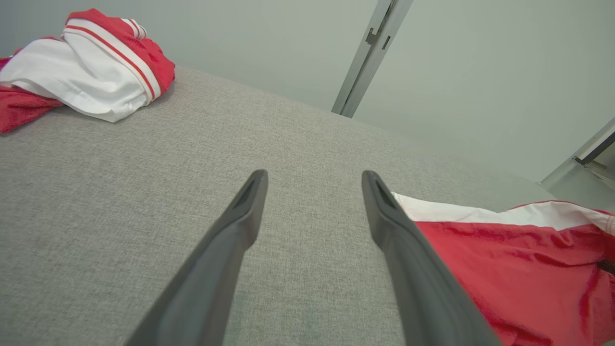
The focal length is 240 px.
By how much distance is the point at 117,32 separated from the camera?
23.4 centimetres

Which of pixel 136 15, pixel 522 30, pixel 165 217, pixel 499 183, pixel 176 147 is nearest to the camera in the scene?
pixel 165 217

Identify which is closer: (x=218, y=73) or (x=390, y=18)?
(x=390, y=18)

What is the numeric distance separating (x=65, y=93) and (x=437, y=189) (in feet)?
1.442

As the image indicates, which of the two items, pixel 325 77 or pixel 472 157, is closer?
pixel 325 77

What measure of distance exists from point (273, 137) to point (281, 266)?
162 mm

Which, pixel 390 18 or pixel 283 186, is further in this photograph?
pixel 390 18

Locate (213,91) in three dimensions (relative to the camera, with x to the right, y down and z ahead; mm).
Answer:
(-136, -107, 338)

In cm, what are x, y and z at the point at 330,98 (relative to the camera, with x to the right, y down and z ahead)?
(7.1, -20.5, 71.9)

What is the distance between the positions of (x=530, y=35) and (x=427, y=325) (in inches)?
36.05

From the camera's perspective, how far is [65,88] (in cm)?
20.3

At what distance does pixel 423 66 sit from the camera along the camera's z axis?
0.668 metres

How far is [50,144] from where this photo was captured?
0.607 ft

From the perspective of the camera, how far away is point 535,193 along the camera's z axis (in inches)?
19.04

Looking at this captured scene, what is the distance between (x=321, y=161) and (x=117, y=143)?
20.6 centimetres

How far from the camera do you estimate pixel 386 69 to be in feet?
2.205

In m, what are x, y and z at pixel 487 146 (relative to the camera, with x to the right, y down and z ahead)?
(0.669, -0.069, 0.850)

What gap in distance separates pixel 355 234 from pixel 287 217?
66mm

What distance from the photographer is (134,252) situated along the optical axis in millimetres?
150

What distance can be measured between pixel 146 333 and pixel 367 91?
0.745 m

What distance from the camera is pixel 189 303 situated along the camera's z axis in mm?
55

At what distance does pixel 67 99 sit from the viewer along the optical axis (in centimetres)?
20.5

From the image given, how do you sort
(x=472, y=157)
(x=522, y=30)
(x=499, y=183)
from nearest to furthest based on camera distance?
(x=499, y=183) < (x=522, y=30) < (x=472, y=157)
